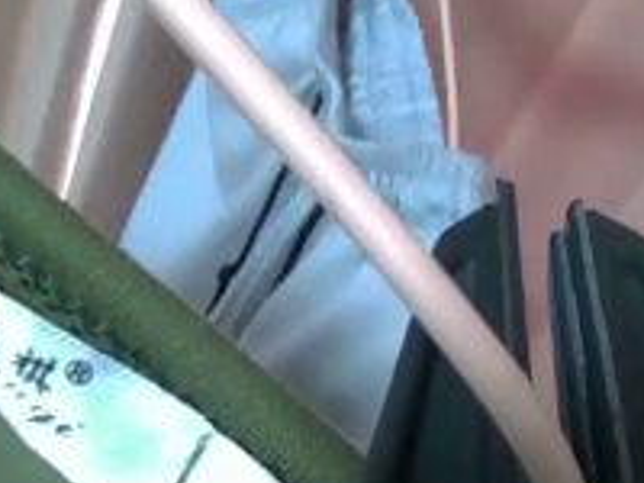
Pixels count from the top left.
Q: What's the range from the camera to the point at (474,82) in cm? Round it.
A: ~64 cm
Q: distance camera the point at (552,181)
Answer in cm. Round it.
A: ~65 cm
Q: Looking at this photo, what's the depth of the point at (626,111) in cm? Round it.
A: ~61 cm
Q: How far away from the viewer does the point at (484,78) sit in cm? Round it.
A: ~63 cm
Q: The point at (474,82) is how far from the point at (552,181) in cm? Round it.
A: ~8 cm
